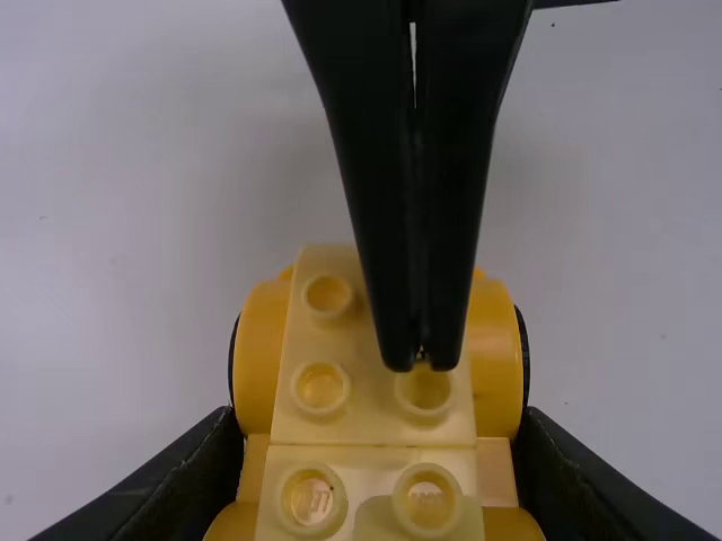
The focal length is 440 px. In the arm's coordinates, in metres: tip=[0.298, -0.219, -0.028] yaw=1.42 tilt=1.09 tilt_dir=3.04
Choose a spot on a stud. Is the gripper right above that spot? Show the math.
Stud: at (428, 389)
Where the gripper would land: (372, 434)
Gap right in the image ≈ 0.011 m
Gap up in the image ≈ -0.002 m
Image right, in the arm's axes = (cos(yaw), sin(yaw)) = (cos(1.42), sin(1.42)) = (0.150, 0.989)
Image up, in the arm's axes = (-sin(yaw), cos(yaw)) = (-0.989, 0.150)
Move = gap right × image right + gap up × image up = 0.011 × (0.150, 0.989) + (-0.002) × (-0.989, 0.150) = (0.004, 0.011) m
Goal = tip + move = (0.298, -0.219) + (0.004, 0.011) = (0.302, -0.208) m
Distance to move = √(0.004² + 0.011²) = 0.012 m
Lined up (within 0.02 m)? 0.012 < 0.02, so yes
